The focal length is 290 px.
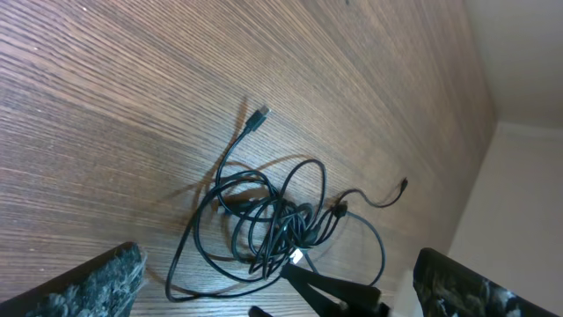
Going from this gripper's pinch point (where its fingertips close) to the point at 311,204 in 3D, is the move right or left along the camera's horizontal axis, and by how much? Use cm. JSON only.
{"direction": "right", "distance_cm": 3.5}

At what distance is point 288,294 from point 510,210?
67.5cm

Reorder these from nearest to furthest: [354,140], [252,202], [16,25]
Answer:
[16,25] → [252,202] → [354,140]

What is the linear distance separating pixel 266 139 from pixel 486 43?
518mm

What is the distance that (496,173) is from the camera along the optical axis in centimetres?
74.9

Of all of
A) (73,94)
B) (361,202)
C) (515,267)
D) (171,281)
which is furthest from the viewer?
(515,267)

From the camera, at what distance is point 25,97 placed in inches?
5.84

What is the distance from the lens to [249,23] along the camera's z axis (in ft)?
0.725

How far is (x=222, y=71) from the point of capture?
0.709ft

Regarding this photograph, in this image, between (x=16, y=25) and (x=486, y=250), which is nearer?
(x=16, y=25)

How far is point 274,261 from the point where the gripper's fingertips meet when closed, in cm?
22.2

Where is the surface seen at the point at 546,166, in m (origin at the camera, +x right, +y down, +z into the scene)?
(0.646, 0.018, 0.690)

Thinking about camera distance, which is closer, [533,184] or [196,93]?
[196,93]

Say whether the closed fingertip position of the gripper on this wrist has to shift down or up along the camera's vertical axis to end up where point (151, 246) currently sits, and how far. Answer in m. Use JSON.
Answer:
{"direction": "down", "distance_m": 0.031}

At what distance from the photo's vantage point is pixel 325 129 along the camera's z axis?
31.0 centimetres

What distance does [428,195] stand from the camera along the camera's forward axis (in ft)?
1.838

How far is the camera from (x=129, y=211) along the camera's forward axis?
197mm

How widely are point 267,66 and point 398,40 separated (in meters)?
0.211

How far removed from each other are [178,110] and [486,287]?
0.193m

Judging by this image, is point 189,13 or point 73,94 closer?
point 73,94

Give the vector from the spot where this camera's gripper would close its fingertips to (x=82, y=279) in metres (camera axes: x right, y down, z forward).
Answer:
(-0.047, -0.005, -0.028)

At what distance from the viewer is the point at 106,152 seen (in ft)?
0.586

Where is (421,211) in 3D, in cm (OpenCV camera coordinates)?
(27.4, 10.2, 55.7)

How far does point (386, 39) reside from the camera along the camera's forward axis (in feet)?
1.129

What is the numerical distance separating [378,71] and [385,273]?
0.363 metres

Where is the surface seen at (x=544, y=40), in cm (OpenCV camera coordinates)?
(43.9, -19.9, 47.3)

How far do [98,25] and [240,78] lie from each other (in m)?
0.099
